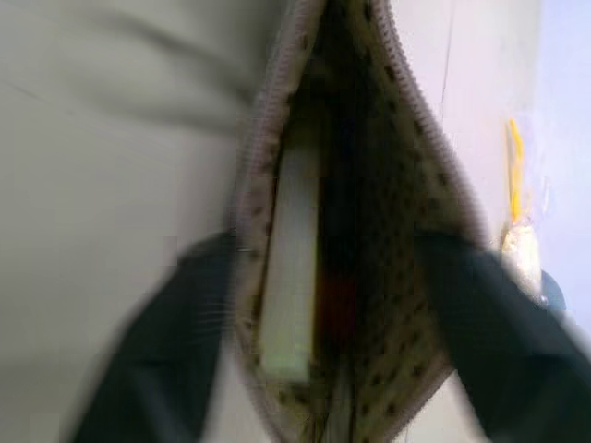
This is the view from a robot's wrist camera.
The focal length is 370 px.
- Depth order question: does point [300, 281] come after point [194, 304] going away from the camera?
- yes
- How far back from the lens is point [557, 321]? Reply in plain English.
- That's 6.6cm.
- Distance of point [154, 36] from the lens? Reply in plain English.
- It's about 12.6cm away.
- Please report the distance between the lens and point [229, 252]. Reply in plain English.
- It's roughly 8.7cm from the lens.
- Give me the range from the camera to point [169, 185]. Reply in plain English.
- About 13.1cm from the camera.
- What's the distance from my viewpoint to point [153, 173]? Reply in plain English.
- It's about 12.7cm away.
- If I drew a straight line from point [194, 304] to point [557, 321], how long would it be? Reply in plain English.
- Straight line: 6.8cm.
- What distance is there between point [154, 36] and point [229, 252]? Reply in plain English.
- That's roughly 8.9cm.
